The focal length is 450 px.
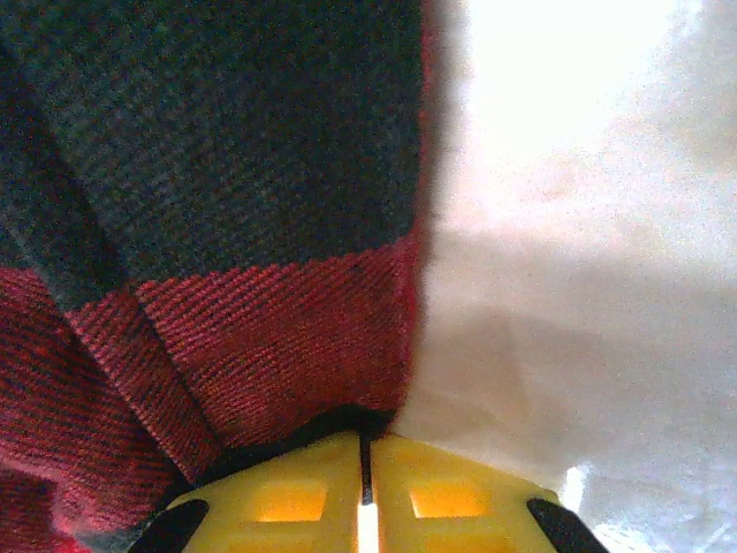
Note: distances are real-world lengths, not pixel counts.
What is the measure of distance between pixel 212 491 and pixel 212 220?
4.0 cm

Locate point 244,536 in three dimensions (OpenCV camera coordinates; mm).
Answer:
(-16, 32, 57)

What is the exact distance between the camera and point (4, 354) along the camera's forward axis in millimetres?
60

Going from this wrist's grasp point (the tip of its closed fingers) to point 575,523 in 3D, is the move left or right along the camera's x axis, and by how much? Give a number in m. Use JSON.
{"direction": "right", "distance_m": 0.026}

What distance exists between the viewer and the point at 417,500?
2.74 inches

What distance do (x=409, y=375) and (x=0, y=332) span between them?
61 mm

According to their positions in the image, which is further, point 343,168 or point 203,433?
point 203,433

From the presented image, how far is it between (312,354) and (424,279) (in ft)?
0.069

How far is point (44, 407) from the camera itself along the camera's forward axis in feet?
0.211

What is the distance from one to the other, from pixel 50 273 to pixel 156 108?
0.025m

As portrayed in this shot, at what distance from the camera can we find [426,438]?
91 mm

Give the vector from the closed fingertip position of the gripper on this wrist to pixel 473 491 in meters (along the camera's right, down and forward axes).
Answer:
(0.016, -0.003, -0.024)

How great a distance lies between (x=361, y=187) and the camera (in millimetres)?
57

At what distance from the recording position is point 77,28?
0.043 m

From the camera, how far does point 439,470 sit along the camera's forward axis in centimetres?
7.2

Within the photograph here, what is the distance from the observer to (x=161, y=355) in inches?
2.56

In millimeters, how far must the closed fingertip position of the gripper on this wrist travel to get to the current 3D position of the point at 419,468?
22

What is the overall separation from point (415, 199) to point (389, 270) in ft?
0.037

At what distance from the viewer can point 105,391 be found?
0.229 ft

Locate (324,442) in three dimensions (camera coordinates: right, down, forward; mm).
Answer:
(-8, 29, 82)

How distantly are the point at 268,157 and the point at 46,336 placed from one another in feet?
0.139

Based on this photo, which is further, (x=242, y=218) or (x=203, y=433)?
(x=203, y=433)

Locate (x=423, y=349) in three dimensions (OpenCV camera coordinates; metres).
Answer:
(0.009, 0.012, 0.077)
